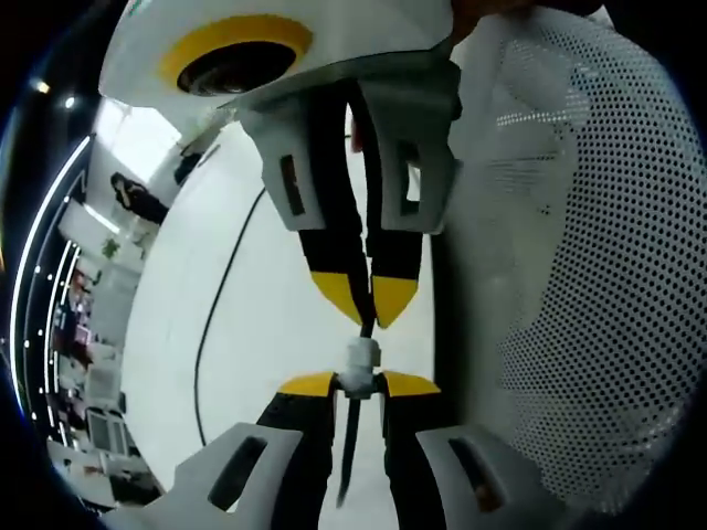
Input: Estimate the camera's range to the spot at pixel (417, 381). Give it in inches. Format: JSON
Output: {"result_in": 3.5}
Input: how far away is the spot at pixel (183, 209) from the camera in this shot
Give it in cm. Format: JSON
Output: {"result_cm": 71.8}
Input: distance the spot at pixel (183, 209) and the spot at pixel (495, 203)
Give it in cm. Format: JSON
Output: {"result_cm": 98.6}
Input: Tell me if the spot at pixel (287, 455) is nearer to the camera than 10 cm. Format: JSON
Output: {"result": true}
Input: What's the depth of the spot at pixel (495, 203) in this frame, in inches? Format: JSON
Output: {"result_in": 9.1}
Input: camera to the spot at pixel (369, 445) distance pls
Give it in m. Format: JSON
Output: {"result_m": 0.177}
